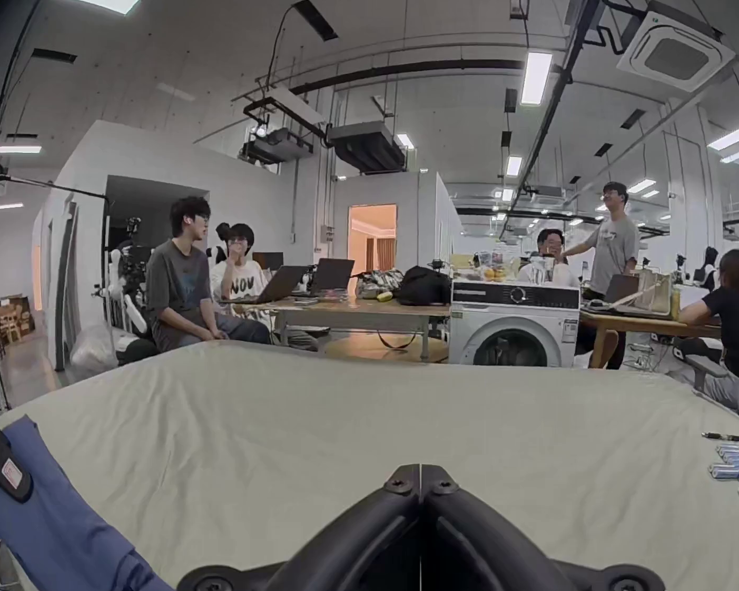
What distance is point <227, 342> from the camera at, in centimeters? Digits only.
129.6
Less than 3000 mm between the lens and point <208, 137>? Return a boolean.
False
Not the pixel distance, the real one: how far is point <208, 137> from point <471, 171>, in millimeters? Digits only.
6487
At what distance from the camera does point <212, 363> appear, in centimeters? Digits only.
95.1
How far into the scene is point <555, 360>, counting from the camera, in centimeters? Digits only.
113.5
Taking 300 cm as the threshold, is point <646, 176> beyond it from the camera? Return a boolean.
True
